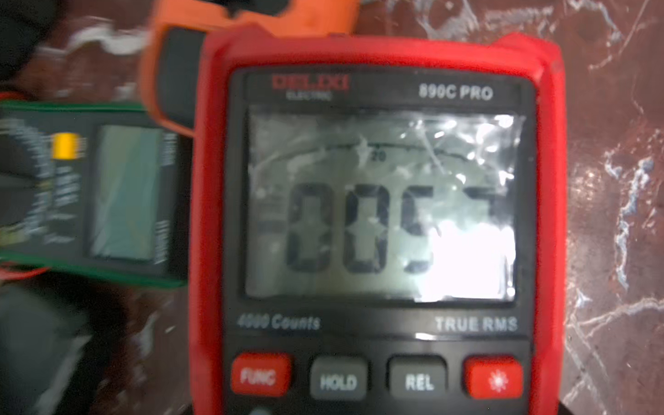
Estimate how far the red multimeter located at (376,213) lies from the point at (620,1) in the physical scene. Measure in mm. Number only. 168
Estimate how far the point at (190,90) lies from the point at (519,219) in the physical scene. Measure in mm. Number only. 125
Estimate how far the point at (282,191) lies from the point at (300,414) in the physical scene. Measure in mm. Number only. 42
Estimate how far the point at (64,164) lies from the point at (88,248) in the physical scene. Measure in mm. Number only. 42
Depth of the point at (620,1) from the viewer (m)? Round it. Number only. 0.12
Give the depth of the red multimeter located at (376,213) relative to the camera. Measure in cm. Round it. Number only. 6
